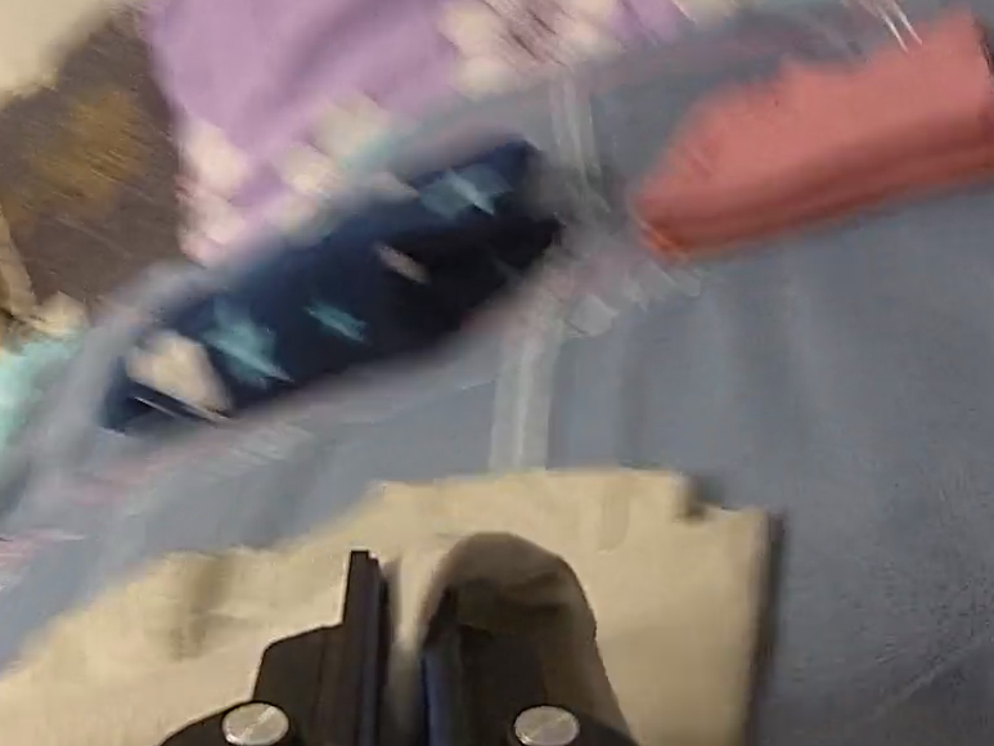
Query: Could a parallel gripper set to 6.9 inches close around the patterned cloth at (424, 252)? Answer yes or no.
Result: yes
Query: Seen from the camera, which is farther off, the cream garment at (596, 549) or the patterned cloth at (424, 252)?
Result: Probably the patterned cloth.
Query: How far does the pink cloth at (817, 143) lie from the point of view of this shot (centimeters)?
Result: The camera is 31.7 centimeters from the pink cloth at (817, 143).
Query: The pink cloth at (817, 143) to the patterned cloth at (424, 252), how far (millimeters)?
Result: It's about 212 millimeters.
